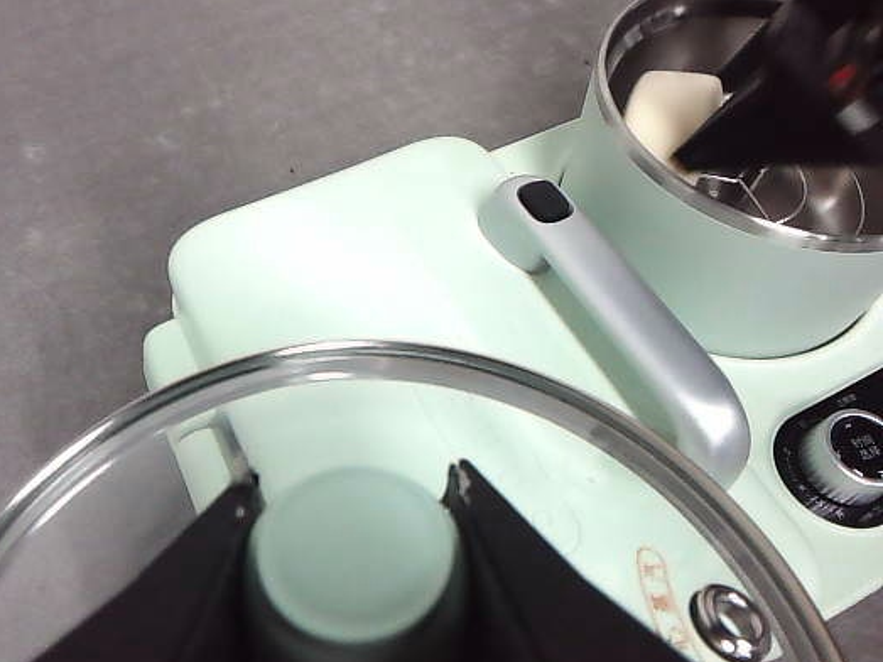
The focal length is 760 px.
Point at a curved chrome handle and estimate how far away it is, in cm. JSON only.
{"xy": [532, 223], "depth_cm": 29.8}
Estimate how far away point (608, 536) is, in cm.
19.0
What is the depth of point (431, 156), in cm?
36.4
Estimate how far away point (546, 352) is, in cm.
30.2
